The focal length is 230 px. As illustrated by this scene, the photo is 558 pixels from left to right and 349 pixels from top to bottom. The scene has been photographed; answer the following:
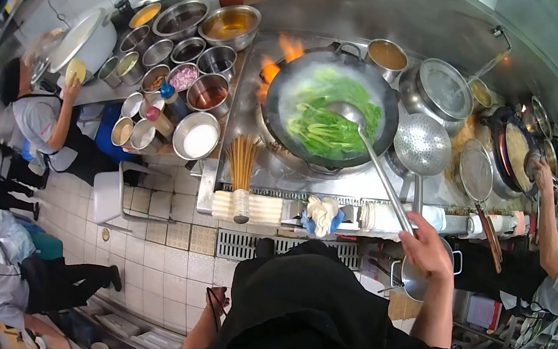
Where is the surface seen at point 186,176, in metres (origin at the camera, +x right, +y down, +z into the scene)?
(-0.677, 0.014, 1.551)

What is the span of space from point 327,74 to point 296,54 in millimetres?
133

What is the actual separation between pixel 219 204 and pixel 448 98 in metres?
1.003

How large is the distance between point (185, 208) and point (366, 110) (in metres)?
1.363

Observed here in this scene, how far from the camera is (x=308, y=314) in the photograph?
0.757ft

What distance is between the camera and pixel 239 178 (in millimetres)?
713

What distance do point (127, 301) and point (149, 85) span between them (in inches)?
66.35

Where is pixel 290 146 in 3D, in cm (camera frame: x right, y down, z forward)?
(3.5, -8.6, 68.2)

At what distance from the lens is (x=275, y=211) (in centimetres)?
70.8

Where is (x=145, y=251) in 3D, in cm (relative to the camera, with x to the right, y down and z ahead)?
(-104.8, 58.1, 144.8)

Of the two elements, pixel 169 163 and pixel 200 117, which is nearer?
pixel 200 117

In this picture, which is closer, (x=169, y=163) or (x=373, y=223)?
(x=373, y=223)

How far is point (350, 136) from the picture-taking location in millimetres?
699

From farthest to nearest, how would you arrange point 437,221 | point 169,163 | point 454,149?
point 169,163 > point 454,149 > point 437,221

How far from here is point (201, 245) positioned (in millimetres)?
1464

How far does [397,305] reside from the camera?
125.0cm

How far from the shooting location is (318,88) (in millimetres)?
736

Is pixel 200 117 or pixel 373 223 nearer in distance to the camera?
pixel 373 223

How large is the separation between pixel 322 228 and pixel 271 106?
41.0 cm

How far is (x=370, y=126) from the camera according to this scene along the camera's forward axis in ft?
2.317

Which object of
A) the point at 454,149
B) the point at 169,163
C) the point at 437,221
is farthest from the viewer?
the point at 169,163

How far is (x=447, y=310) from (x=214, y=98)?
3.166ft

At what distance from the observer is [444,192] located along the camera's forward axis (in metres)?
0.765
